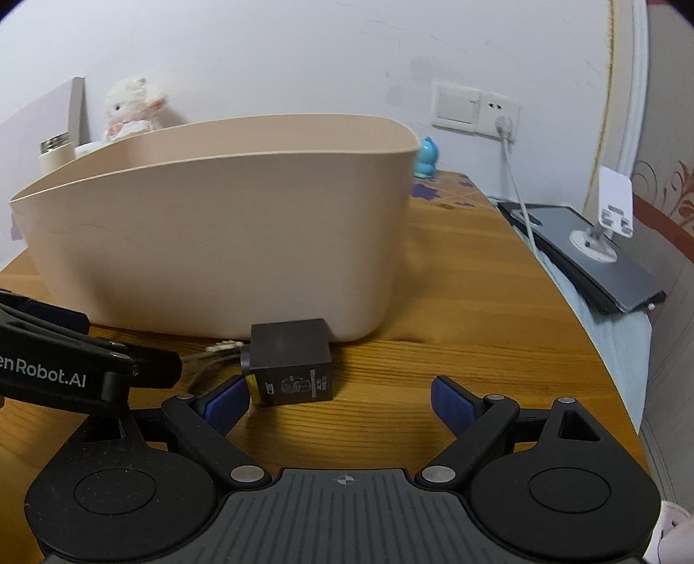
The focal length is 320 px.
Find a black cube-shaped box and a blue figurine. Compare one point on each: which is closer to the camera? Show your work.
Black cube-shaped box: pixel (290, 361), depth ≈ 15.0 cm
Blue figurine: pixel (427, 155), depth ≈ 48.4 cm
Comparison: 15.0 < 48.4
Closer to the camera: black cube-shaped box
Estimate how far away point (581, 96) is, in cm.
42.6
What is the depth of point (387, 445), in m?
0.149
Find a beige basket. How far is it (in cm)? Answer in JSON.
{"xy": [220, 227], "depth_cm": 13.5}
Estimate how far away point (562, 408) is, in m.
0.077
